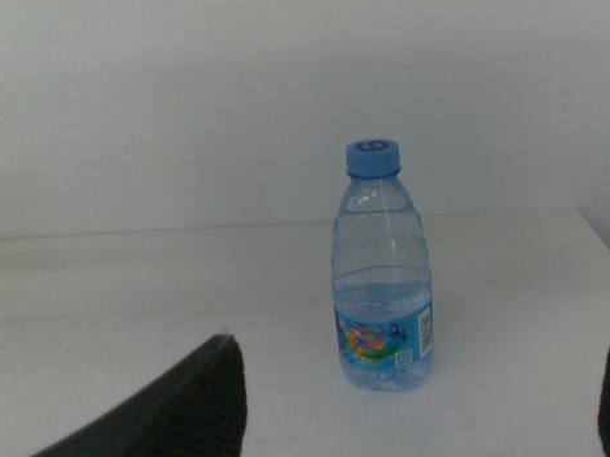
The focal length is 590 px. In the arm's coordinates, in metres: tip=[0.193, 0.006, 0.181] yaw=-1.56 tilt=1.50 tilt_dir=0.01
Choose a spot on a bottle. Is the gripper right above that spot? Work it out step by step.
Bottle: pixel (382, 288)
Going straight down, the gripper lands: below the image
Error right in the image: about -0.015 m
Error up in the image: about 0.219 m
Image right, in the arm's axes = (cos(yaw), sin(yaw)) = (cos(-1.56), sin(-1.56)) = (0.011, -1.000)
Image up, in the arm's axes = (-sin(yaw), cos(yaw)) = (1.000, 0.011)
Move = error right * image right + error up * image up = -0.015 * (0.011, -1.000) + 0.219 * (1.000, 0.011) = (0.219, 0.017) m
Goal = tip + move = (0.193, 0.006) + (0.219, 0.017) = (0.412, 0.023) m
Distance to move = sqrt(0.219^2 + 0.017^2) = 0.220 m
Lined up (within 0.02 m)? 0.220 >= 0.02, so no
